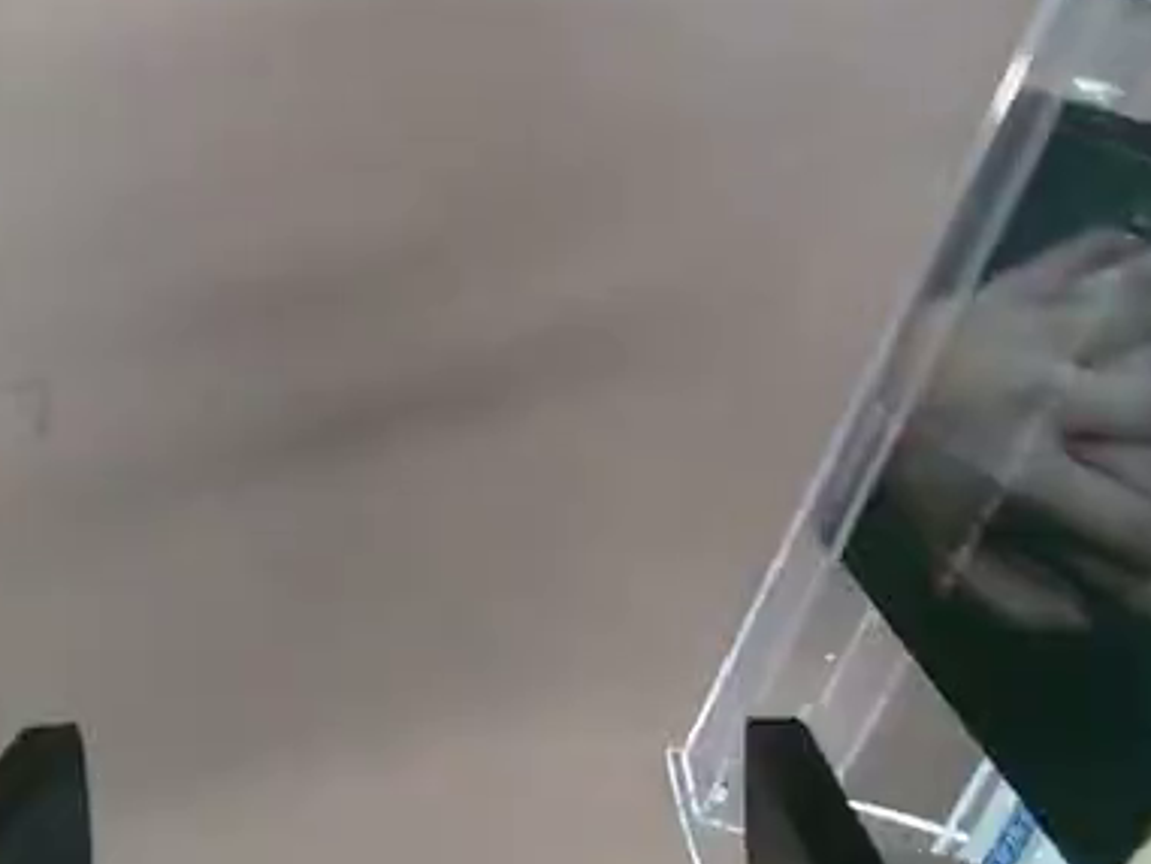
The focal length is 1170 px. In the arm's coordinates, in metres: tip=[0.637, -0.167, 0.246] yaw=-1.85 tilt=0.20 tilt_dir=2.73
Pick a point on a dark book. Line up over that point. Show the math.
Dark book: at (1122, 469)
Spot straight below the gripper: (486, 264)
Offset right in the image ≈ 0.163 m
Offset up in the image ≈ -0.025 m
Image right, in the arm's axes = (cos(yaw), sin(yaw)) = (cos(-1.85), sin(-1.85)) = (-0.276, -0.961)
Image up, in the arm's axes = (-sin(yaw), cos(yaw)) = (0.961, -0.276)
Move = offset right · image right + offset up · image up = 0.163 · (-0.276, -0.961) + (-0.025) · (0.961, -0.276) = (-0.069, -0.150) m
Target = tip + move = (0.637, -0.167) + (-0.069, -0.150) = (0.568, -0.317) m
Distance to move = √((-0.069)² + (-0.150)²) = 0.165 m
Already lined up (within 0.02 m)? 0.165 ≥ 0.02, so no
